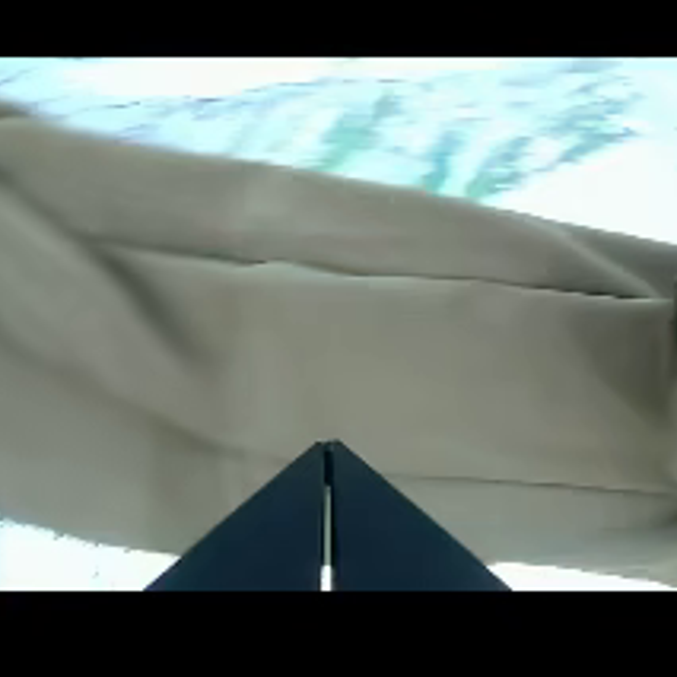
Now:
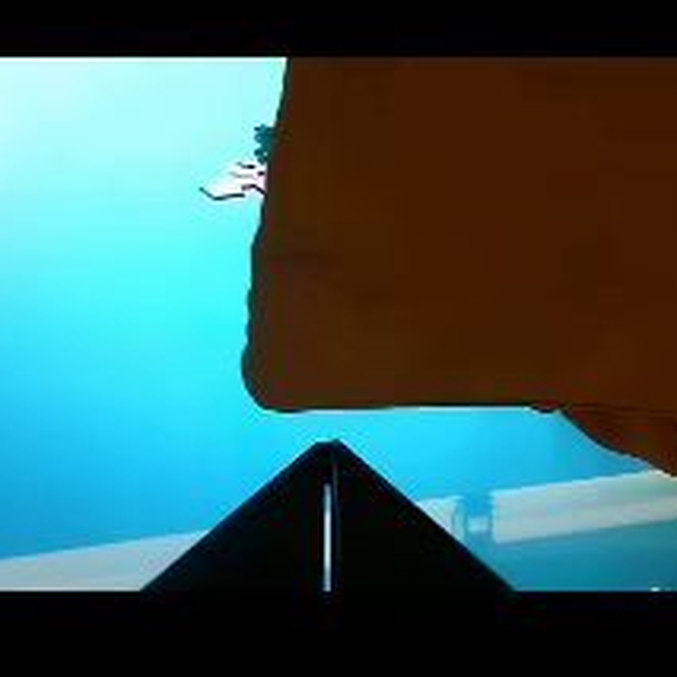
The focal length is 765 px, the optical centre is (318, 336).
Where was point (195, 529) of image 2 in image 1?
out of view
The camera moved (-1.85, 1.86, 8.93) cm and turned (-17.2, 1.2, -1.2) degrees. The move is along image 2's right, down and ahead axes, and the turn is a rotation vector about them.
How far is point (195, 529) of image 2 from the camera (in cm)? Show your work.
Match in image 1: out of view, so can't triangulate
Depth by eye ≈ 37.3 cm
